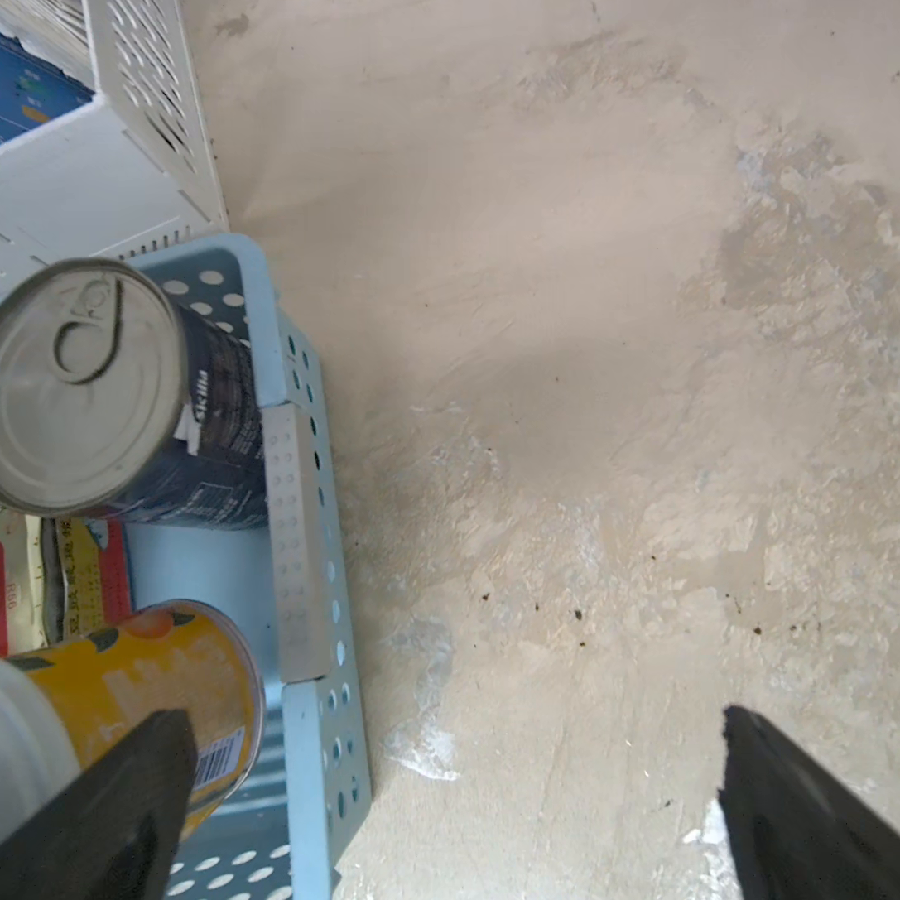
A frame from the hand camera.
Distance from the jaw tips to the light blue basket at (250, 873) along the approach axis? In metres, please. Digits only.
0.047

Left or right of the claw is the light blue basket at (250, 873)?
left

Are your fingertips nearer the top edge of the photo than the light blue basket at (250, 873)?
yes

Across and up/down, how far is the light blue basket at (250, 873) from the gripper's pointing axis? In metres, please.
left by 0.072 / down by 0.129

